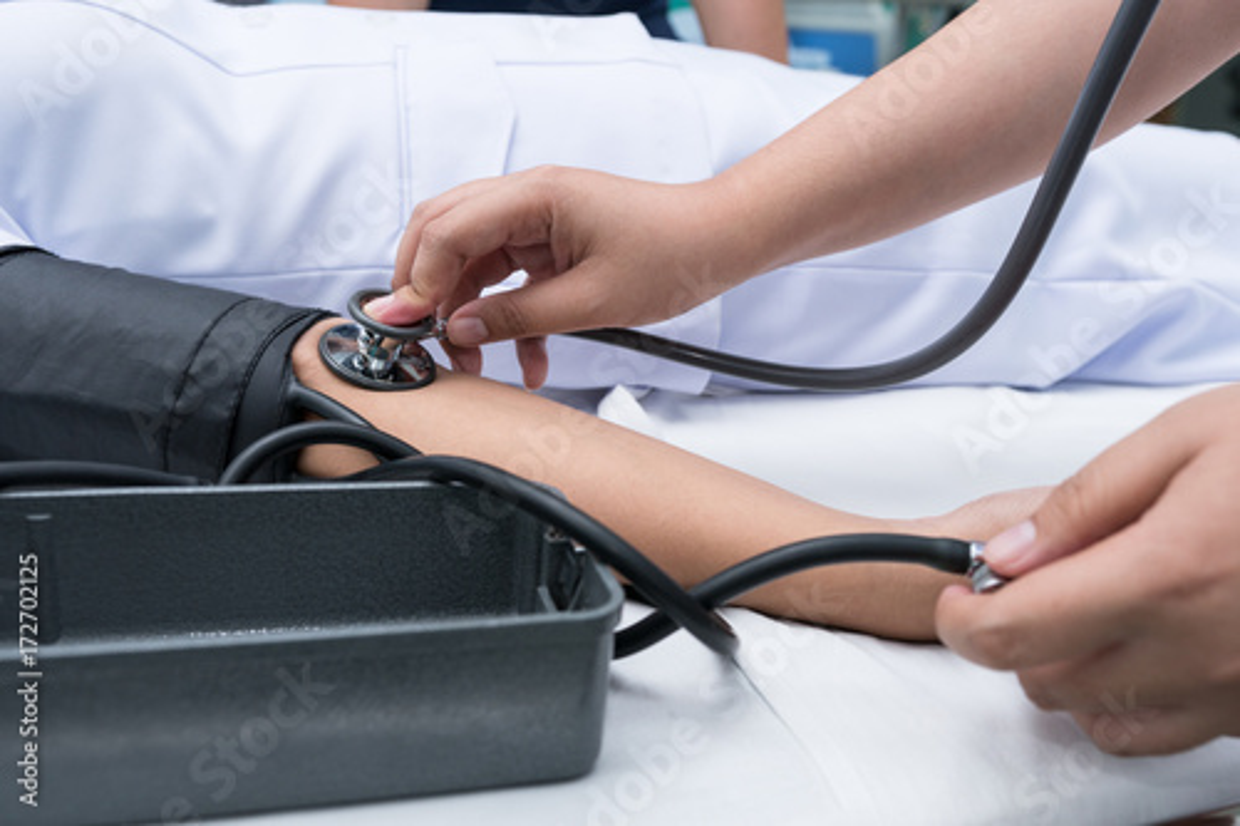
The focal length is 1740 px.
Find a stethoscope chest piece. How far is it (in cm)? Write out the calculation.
Location: (378, 350)
Opposite edges: (321, 338), (432, 363)
Size in pixels = √((432 − 321)² + (363 − 338)²) = 114 px
Physical size ≈ 4.4 cm
Depth = focal length × physical size ÷ size in pixels = 1740 × 4.4 ÷ 114 = 67.2 cm
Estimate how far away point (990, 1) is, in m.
0.684
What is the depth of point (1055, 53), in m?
0.675
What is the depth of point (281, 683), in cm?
48.7
